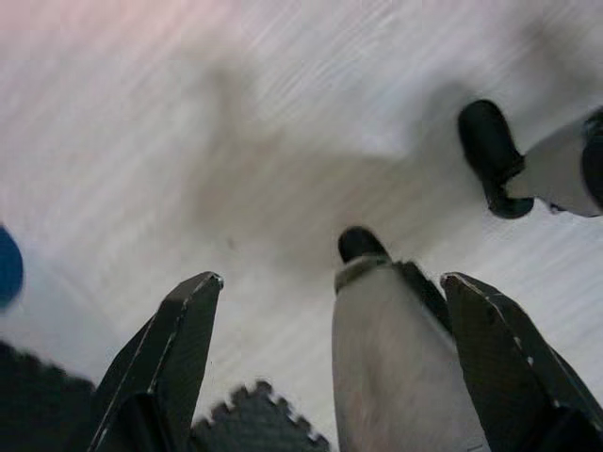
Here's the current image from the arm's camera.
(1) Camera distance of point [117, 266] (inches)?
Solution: Roughly 24.7 inches
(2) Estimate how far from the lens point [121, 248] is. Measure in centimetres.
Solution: Roughly 62.2 centimetres
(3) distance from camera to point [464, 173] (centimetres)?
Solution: Roughly 57.8 centimetres
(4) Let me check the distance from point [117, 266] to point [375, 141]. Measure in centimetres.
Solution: Roughly 45.9 centimetres
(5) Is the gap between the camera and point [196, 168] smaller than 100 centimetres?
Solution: Yep
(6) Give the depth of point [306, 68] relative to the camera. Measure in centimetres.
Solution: Roughly 55.5 centimetres
